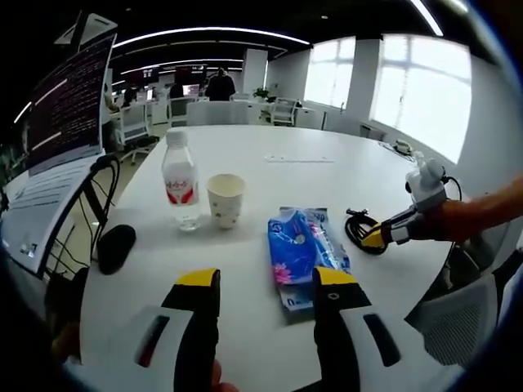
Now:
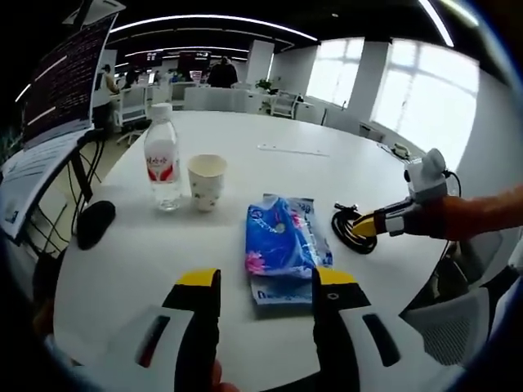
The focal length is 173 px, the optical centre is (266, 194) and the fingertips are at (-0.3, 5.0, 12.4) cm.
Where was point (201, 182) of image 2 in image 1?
[222, 202]
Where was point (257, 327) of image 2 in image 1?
[285, 331]
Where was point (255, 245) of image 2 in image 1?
[280, 257]
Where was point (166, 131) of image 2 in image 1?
[183, 156]
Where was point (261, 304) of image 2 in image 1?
[292, 310]
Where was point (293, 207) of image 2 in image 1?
[309, 218]
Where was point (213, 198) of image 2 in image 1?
[234, 216]
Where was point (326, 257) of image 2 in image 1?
[344, 261]
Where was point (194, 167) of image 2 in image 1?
[213, 187]
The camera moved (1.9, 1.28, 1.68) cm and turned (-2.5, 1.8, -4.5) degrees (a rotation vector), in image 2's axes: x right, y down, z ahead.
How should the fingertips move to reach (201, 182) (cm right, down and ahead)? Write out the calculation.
Match in image 1: (222, 202)
Lens distortion: too large to triangulate
Depth by eye ≈ 23.9 cm
Right of the camera ≈ -9.5 cm
Down from the camera ≈ -1.7 cm
Offset = (right, down, depth) − fingertips = (-9.5, -1.7, 23.9) − (-0.3, 5.0, 12.4) = (-9.2, -6.7, 11.5) cm
Between the fingers? no
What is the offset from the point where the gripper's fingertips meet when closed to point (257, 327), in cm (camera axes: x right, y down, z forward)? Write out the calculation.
Match in image 1: (285, 331)
Lens distortion: too large to triangulate
Depth by eye ≈ 15.2 cm
Right of the camera ≈ -1.1 cm
Down from the camera ≈ 14.9 cm
Offset = (right, down, depth) − fingertips = (-1.1, 14.9, 15.2) − (-0.3, 5.0, 12.4) = (-0.8, 9.9, 2.8) cm
Between the fingers? no
